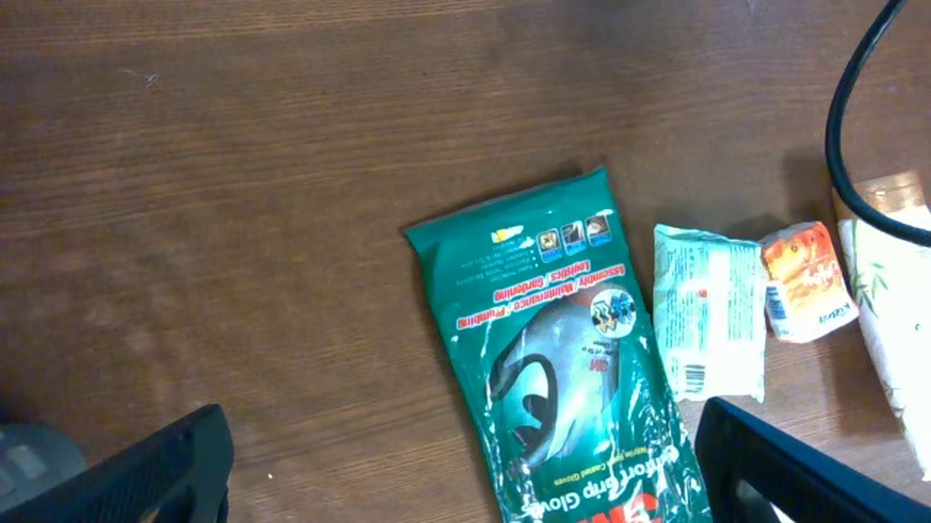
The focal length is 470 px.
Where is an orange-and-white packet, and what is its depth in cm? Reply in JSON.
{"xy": [809, 302], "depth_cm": 32.6}
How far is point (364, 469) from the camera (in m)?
0.297
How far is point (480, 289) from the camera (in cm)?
29.8
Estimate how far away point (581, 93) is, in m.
0.340
